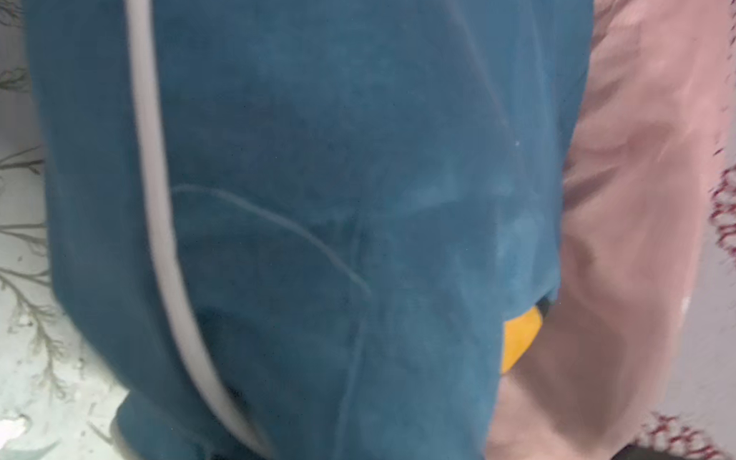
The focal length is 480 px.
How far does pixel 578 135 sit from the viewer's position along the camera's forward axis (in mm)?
320

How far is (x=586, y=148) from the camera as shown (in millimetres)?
322

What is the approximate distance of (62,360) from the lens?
0.482 ft

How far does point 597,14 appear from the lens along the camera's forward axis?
30.9 centimetres

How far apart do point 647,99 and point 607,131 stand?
3.2 centimetres

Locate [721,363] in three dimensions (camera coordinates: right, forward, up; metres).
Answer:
(0.430, 0.723, -0.148)

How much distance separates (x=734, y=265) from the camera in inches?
28.80

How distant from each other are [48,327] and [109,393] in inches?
1.42

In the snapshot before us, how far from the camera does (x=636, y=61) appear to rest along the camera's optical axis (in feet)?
1.05

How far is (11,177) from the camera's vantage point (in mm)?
121

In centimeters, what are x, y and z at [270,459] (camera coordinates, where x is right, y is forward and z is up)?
(-1.6, 7.9, -3.3)

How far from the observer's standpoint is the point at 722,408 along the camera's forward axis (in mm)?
717

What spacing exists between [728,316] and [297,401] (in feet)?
2.62

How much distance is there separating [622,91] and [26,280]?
0.33 meters

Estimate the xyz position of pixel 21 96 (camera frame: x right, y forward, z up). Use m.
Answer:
(-0.099, 0.119, 0.035)

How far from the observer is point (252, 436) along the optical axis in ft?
0.26
